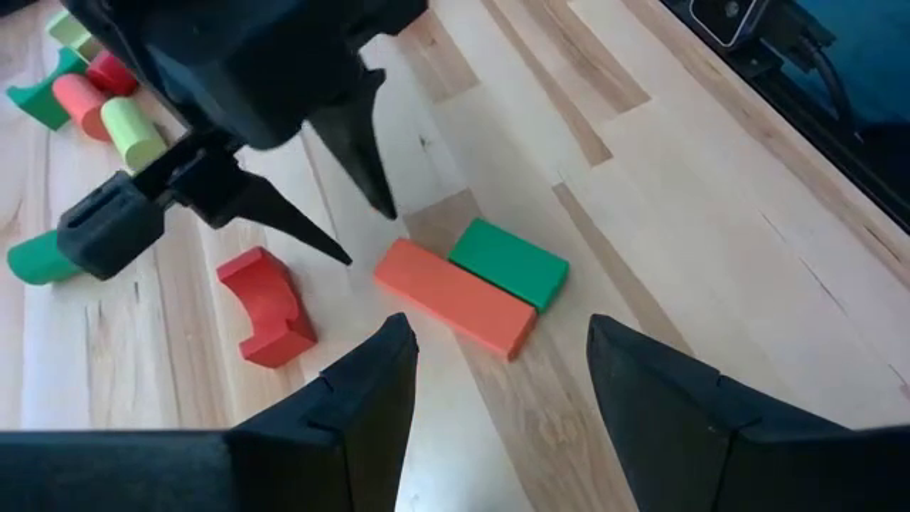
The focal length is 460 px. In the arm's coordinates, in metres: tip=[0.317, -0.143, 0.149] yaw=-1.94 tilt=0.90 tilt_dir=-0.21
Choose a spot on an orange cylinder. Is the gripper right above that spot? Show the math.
Orange cylinder: pixel (80, 98)
Spot straight below the gripper: (535, 439)
Gap right in the picture ≈ -0.323 m
Gap up in the picture ≈ 0.247 m
Picture right, in the arm's axes = (cos(yaw), sin(yaw)) = (cos(-1.94), sin(-1.94)) = (-0.361, -0.933)
Picture up, in the arm's axes = (-sin(yaw), cos(yaw)) = (0.933, -0.361)
Move = gap right × picture right + gap up × picture up = -0.323 × (-0.361, -0.933) + 0.247 × (0.933, -0.361) = (0.347, 0.212) m
New position = tip + move = (0.317, -0.143) + (0.347, 0.212) = (0.664, 0.069) m
Distance to move = √(0.347² + 0.212²) = 0.407 m
Lined up (within 0.02 m)? 0.407 ≥ 0.02, so no
